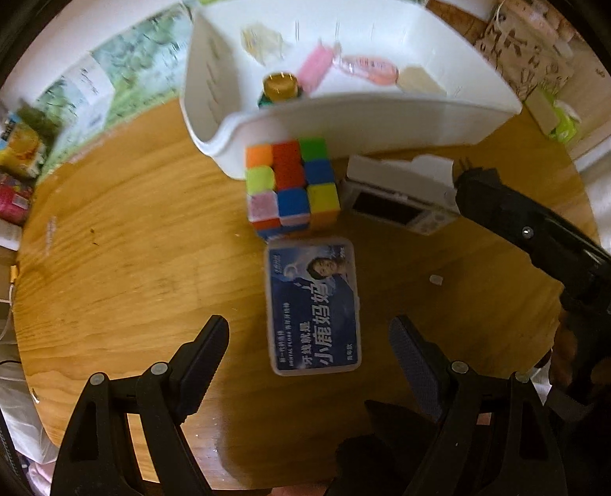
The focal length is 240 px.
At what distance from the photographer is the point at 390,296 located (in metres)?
0.18

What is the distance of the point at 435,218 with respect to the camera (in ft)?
0.52

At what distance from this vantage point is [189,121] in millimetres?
124

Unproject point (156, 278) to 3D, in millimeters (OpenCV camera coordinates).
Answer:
(-129, 26, 179)

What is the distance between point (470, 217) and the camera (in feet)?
0.29

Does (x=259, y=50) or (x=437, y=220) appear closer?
(x=437, y=220)

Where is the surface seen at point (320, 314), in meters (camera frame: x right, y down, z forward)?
(0.009, 0.041, 0.145)

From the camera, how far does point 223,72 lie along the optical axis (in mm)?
228

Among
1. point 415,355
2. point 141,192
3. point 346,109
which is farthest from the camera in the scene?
point 141,192

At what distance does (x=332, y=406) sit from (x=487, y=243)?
21.3 cm

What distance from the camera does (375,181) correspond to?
0.14 meters

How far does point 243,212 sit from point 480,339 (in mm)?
250

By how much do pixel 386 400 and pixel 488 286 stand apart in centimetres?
14.6

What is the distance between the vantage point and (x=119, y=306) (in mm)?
171

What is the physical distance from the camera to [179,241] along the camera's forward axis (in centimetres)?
18.7

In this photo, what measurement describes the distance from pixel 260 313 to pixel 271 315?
0.04 metres

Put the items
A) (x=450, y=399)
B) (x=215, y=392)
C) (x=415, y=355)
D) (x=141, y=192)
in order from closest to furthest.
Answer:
(x=450, y=399), (x=415, y=355), (x=215, y=392), (x=141, y=192)

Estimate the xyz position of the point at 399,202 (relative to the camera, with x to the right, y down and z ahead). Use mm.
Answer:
(63, -31, 153)

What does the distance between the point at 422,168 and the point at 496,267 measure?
0.426 feet

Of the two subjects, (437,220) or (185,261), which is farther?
(185,261)

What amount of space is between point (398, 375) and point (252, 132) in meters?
0.21

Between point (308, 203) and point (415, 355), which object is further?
point (308, 203)

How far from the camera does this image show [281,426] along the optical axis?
0.16 metres
